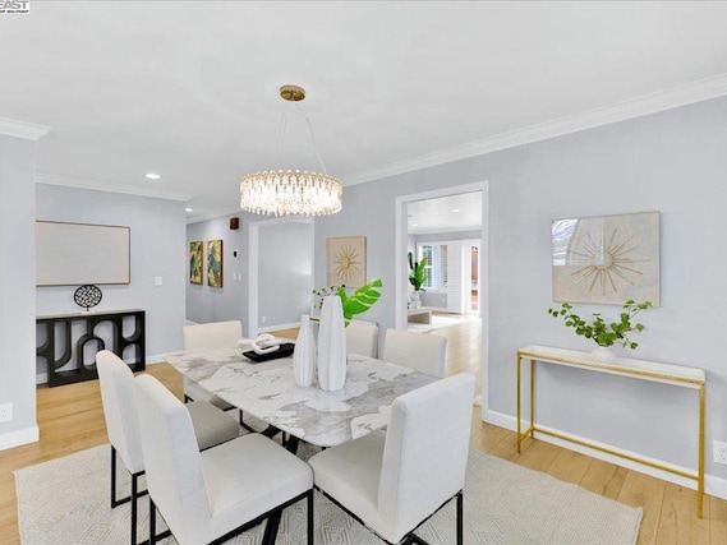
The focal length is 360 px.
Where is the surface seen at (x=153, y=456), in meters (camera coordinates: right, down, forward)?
(-0.75, 0.66, 1.29)

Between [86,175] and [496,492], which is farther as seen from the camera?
[86,175]

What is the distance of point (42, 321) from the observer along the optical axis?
381 cm

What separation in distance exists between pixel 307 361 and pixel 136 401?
742mm

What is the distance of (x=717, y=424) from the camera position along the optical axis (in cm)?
209

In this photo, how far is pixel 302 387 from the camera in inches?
72.1

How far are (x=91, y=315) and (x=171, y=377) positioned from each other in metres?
1.15

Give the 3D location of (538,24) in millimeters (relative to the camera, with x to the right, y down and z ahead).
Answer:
(744, -1056, 1560)

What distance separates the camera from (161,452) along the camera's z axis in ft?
3.96

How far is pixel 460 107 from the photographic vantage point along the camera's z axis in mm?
2349

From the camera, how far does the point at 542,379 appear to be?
2764 mm

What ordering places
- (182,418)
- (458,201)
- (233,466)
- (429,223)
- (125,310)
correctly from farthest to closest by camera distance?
(429,223) → (458,201) → (125,310) → (233,466) → (182,418)

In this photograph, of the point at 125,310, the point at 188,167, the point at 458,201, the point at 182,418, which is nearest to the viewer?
the point at 182,418

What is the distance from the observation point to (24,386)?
266 cm

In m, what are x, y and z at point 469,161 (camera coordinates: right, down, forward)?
(0.91, -0.96, 3.14)

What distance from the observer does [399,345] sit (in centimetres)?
256

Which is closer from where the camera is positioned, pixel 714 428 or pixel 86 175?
pixel 714 428

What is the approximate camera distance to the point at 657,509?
200 cm

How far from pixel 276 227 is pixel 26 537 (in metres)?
5.79

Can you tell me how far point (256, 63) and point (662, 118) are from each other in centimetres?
241

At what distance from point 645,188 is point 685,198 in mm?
206

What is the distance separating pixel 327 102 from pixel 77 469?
2827 mm

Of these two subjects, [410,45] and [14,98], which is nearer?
[410,45]
